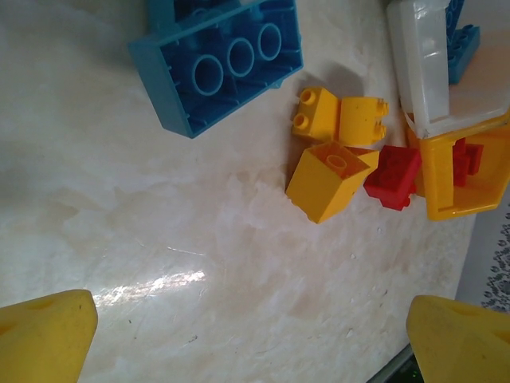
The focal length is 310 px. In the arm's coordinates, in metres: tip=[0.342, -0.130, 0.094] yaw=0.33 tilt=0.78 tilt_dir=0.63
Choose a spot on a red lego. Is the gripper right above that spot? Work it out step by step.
Red lego: pixel (390, 183)
Going straight down, the gripper lands at: (137, 235)
Offset right in the image ≈ 0.215 m
Offset up in the image ≈ -0.001 m
Image right, in the arm's axes = (cos(yaw), sin(yaw)) = (cos(0.33), sin(0.33)) = (0.946, 0.324)
Image up, in the arm's axes = (-sin(yaw), cos(yaw)) = (-0.324, 0.946)
Move = offset right · image right + offset up · image up = 0.215 · (0.946, 0.324) + (-0.001) · (-0.324, 0.946) = (0.204, 0.069) m
New position = tip + move = (0.342, -0.130) + (0.204, 0.069) = (0.546, -0.061) m
Distance to move = √(0.204² + 0.069²) = 0.215 m
Lined up (within 0.02 m)? 0.215 ≥ 0.02, so no
